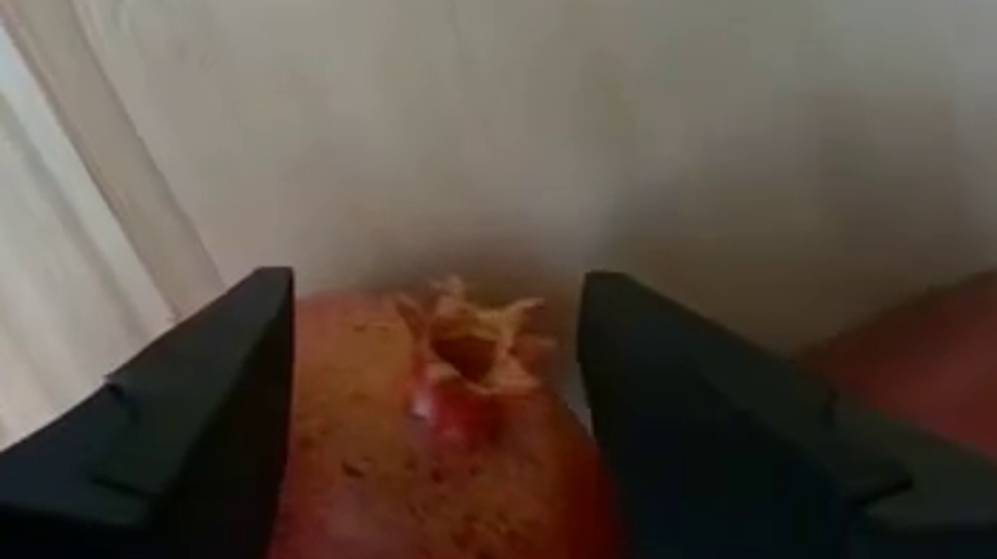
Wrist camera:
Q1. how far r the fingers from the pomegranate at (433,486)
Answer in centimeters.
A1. Roughly 2.0 cm.

